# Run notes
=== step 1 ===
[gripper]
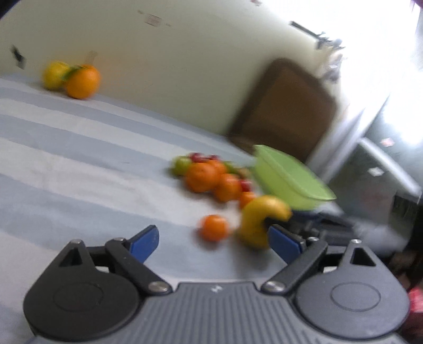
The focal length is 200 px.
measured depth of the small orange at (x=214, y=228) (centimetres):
20.5
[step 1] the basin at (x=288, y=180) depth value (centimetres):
32.1
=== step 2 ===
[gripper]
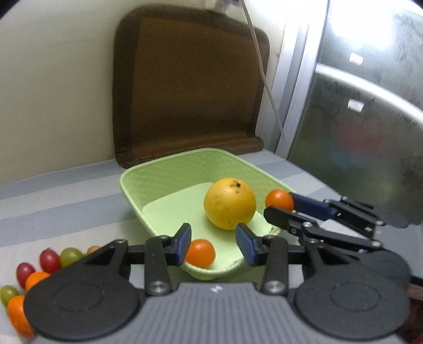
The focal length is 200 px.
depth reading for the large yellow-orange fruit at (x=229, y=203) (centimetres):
20.9
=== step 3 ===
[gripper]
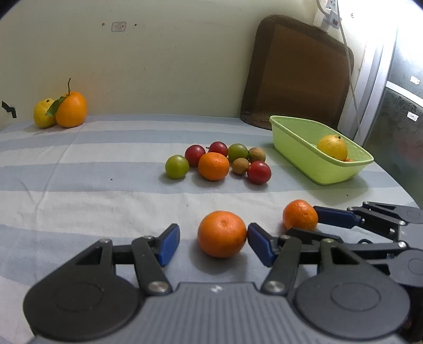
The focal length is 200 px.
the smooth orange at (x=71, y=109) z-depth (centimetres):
29.9
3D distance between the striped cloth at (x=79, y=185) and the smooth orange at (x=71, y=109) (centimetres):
22.3
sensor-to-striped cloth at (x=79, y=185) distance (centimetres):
19.4
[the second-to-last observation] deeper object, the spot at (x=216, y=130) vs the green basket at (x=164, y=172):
spot at (x=216, y=130)
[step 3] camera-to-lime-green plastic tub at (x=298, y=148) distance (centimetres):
27.8
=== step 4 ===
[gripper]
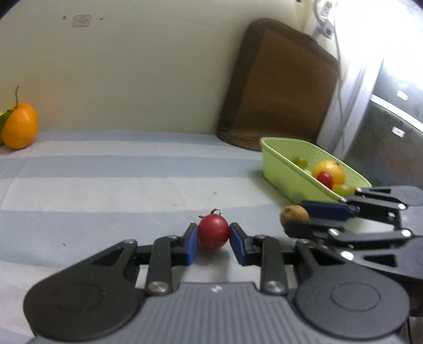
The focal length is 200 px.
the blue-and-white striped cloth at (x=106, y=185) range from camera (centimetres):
19.8
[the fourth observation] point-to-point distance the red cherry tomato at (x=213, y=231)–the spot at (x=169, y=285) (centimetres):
8.4
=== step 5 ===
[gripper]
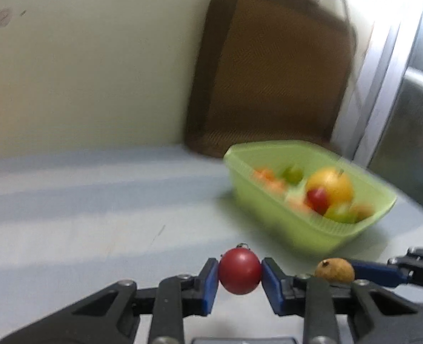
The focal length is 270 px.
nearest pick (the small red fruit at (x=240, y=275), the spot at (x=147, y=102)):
small red fruit at (x=240, y=275)
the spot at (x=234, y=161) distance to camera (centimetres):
28.4
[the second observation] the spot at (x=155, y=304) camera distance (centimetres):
5.0
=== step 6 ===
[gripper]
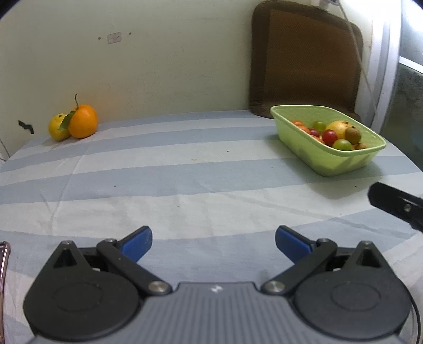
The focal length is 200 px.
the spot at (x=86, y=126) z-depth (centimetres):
35.7
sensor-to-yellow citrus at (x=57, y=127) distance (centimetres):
33.7
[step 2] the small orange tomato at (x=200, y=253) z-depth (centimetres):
15.7
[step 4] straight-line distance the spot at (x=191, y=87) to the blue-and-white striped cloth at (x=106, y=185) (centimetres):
26.6
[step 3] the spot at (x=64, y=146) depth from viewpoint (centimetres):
25.6
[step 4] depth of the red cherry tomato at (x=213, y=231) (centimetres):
14.4
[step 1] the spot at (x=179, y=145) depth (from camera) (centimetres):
37.1
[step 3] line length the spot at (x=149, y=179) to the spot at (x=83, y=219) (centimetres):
9.3
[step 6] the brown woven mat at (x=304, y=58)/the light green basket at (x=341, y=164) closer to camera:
light green basket
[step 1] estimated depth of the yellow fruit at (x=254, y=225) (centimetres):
22.4
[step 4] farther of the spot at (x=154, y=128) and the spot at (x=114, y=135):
spot at (x=154, y=128)
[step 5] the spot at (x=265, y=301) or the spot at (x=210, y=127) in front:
spot at (x=265, y=301)
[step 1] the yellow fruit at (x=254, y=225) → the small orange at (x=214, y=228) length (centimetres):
5.0
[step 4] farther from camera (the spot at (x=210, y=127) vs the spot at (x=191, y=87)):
spot at (x=210, y=127)
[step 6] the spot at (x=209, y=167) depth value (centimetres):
27.0
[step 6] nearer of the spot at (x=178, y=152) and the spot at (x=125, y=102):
spot at (x=178, y=152)
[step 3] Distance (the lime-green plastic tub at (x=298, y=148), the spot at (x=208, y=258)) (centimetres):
21.3
